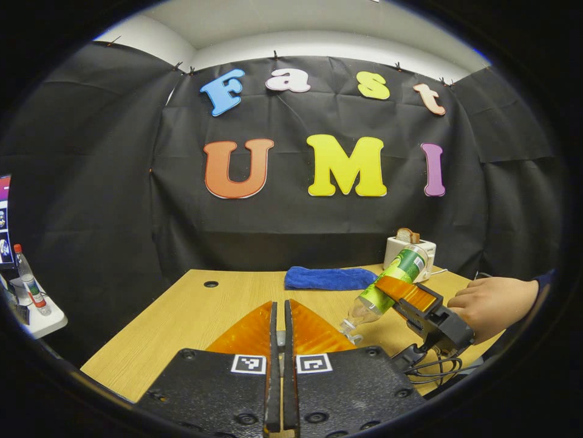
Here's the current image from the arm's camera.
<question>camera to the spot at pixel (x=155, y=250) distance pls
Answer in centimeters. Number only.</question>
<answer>68.5</answer>
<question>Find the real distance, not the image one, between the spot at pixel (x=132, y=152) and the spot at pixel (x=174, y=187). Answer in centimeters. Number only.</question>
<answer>28.0</answer>
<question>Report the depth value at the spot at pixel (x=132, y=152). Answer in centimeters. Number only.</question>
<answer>57.4</answer>
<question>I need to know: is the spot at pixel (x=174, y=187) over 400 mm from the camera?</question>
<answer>Yes</answer>
